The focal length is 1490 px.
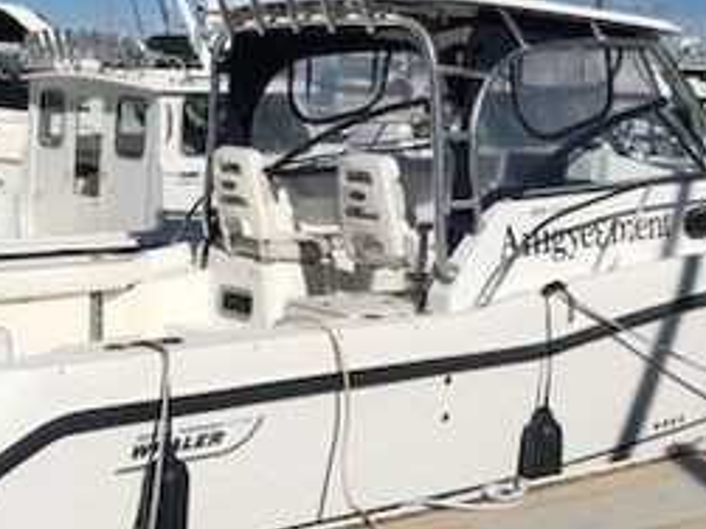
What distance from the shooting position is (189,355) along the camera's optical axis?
5064 mm

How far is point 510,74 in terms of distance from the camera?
6.78m

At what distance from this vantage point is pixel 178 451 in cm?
508

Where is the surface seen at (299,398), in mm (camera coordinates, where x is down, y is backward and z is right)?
(482, -5368, -194)

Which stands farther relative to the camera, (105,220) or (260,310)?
(105,220)

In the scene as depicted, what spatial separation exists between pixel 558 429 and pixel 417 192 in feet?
4.85

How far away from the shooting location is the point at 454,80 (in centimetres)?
679

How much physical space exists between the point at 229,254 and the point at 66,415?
262 centimetres

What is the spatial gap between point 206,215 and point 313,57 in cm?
100

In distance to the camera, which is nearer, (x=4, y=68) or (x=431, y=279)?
(x=431, y=279)

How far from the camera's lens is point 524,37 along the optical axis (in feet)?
22.6

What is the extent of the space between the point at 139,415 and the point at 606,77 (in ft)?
11.1

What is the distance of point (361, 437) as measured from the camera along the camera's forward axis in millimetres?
5611

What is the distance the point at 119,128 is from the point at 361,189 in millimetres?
3746

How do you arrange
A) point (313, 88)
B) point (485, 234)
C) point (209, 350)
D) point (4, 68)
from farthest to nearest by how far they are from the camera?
point (4, 68) > point (313, 88) > point (485, 234) > point (209, 350)

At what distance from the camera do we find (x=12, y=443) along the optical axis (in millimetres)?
4599

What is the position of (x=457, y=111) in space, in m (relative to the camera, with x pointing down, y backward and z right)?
(-0.69, -6.75, 0.47)

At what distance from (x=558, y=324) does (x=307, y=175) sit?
5.78ft

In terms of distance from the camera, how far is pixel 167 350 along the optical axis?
5050 mm

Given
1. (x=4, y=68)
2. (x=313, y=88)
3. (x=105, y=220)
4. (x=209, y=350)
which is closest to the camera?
(x=209, y=350)

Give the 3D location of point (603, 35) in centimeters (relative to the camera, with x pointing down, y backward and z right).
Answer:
(-112, -732, 121)

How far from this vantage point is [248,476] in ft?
17.5

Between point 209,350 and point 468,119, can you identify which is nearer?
point 209,350
